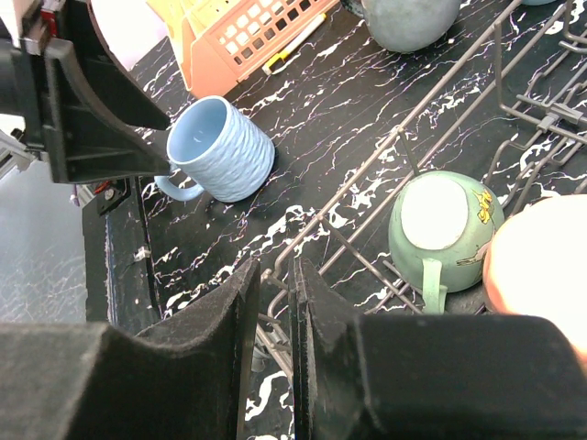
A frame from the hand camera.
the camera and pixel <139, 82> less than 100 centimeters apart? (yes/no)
Yes
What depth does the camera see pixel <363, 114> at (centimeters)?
Looks like 40.1 centimeters.
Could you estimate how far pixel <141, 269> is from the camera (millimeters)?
486 millimeters.
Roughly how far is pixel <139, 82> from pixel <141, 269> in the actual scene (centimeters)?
The distance is about 42.6 centimeters.
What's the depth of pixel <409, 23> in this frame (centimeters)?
Approximately 34.8 centimeters.
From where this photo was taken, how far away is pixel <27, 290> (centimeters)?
It's roughly 61.9 centimeters from the lens.
